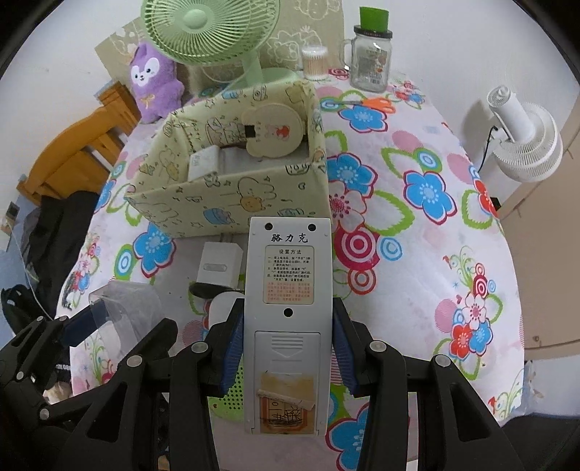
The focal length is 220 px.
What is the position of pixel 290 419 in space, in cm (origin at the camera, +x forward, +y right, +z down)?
(8.8, 0.1, 8.6)

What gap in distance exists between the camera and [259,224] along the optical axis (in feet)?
0.386

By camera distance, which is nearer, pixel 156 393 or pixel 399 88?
pixel 156 393

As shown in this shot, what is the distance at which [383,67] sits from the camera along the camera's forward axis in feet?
0.929

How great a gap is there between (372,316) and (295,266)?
0.133 m

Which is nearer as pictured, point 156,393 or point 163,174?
point 156,393

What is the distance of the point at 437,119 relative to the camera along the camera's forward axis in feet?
0.986

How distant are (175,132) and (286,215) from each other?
20.1 cm

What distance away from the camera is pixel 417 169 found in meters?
0.260

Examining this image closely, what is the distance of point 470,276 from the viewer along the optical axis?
19.5 centimetres

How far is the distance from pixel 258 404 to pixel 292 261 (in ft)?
0.250

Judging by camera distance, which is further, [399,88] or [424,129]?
[399,88]

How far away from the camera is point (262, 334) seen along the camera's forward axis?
10.1 centimetres

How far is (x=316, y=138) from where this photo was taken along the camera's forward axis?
167 mm

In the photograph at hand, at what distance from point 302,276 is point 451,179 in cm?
29.0

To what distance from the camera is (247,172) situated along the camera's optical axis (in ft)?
0.523

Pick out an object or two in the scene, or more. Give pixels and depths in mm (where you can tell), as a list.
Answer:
- white remote control (288, 308): 105 mm
- green mesh tray (232, 395)

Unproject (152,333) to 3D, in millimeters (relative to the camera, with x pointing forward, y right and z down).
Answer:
(103, -77, 49)
